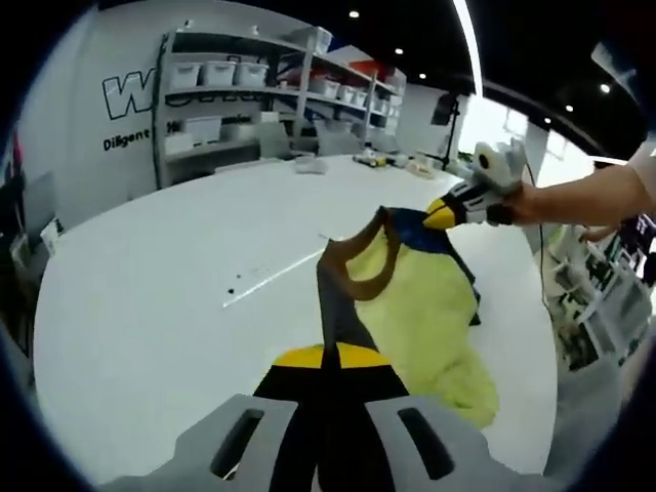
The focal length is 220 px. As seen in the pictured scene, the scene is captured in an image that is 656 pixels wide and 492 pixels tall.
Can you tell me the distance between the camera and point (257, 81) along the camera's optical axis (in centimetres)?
152.5

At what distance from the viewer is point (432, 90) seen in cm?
399.2

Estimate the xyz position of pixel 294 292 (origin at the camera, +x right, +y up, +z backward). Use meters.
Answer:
(-0.056, -0.070, -0.315)

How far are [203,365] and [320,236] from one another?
1.103 ft

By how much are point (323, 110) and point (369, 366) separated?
12.513 feet

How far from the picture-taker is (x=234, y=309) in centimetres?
26.9

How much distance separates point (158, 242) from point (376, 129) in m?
4.136

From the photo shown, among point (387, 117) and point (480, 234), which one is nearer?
point (480, 234)

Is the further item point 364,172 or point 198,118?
point 198,118

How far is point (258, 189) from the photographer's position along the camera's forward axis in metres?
0.644

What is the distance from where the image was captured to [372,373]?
0.247 feet

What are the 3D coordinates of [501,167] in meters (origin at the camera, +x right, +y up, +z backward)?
(0.224, 0.103, -0.209)

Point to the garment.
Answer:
[424,308]

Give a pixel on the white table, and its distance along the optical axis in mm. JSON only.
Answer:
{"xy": [155, 297], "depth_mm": 245}

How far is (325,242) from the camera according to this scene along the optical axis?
0.442 m

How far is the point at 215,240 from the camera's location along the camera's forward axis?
0.392m

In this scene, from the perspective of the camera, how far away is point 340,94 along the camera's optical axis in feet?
8.319

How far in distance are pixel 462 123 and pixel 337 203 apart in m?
5.590

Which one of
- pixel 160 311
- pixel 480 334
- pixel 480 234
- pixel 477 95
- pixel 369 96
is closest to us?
pixel 160 311
